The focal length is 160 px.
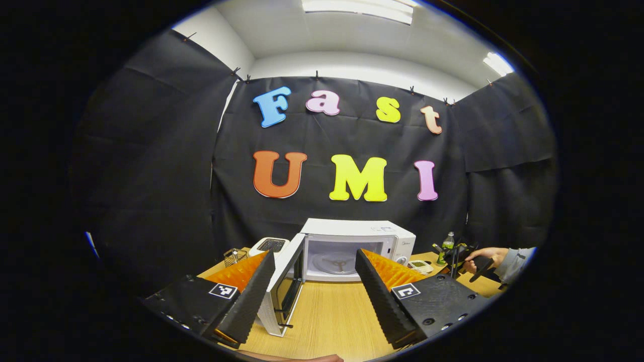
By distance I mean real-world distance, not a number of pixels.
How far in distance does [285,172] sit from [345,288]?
27.79 inches

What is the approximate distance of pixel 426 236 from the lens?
0.812m

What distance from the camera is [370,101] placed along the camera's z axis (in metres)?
0.955

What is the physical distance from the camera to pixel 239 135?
836 mm

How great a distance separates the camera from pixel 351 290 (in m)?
0.443

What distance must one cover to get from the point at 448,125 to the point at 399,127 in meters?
0.514

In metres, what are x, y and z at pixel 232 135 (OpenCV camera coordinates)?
(-0.528, -0.325, 0.823)

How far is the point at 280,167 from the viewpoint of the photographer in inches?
34.10

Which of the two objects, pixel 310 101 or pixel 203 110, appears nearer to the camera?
pixel 203 110

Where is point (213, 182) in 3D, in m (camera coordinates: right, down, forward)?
(-0.616, -0.006, 0.778)

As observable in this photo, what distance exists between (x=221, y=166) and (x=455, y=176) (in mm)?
1548

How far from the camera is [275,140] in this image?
876 millimetres

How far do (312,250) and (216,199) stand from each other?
0.639 m

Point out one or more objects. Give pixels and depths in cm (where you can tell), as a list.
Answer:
- bottle (450, 243): 50.6 cm
- toaster (274, 244): 54.5 cm
- open microwave (352, 246)

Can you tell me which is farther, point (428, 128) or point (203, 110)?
point (428, 128)

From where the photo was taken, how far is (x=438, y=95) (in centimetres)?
101.9

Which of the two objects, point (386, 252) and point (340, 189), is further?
point (340, 189)

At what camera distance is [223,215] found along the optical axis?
2.602 feet
